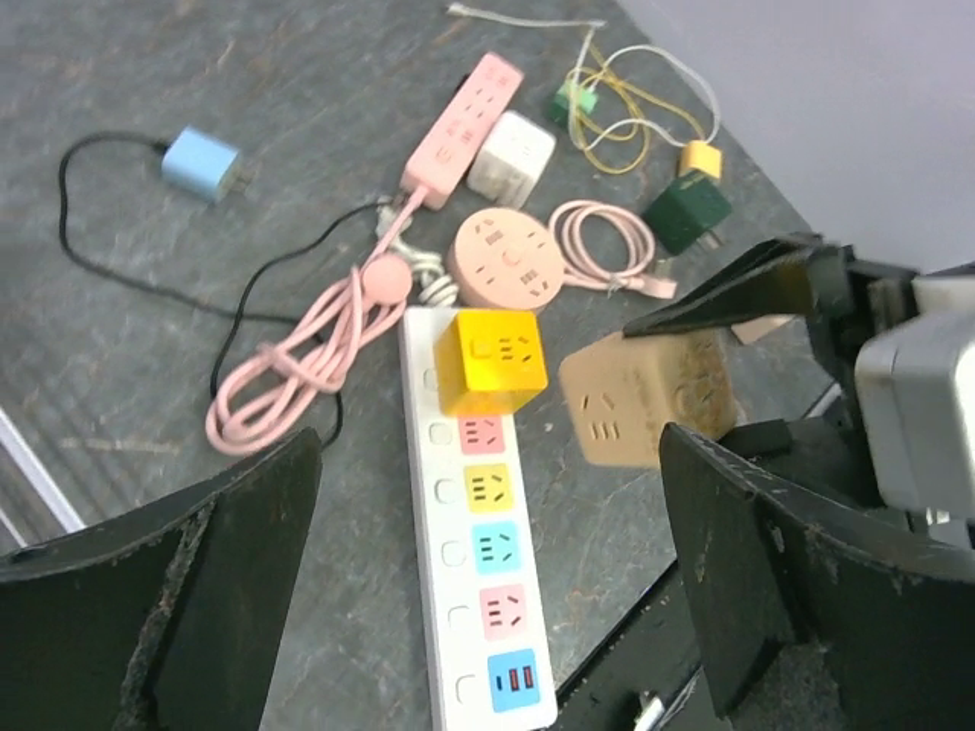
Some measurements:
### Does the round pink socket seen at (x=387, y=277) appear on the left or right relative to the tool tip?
left

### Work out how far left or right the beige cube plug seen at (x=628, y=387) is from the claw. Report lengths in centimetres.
right by 5.9 cm

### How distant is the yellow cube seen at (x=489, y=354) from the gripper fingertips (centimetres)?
25.1 cm

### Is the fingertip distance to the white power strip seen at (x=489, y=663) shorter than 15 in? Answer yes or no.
yes

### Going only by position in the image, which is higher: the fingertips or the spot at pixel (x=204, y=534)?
the fingertips

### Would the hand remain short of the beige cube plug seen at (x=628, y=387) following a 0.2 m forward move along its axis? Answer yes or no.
no

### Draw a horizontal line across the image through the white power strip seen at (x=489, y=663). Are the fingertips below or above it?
above

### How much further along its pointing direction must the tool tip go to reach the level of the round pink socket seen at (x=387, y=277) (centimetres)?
25.3 cm

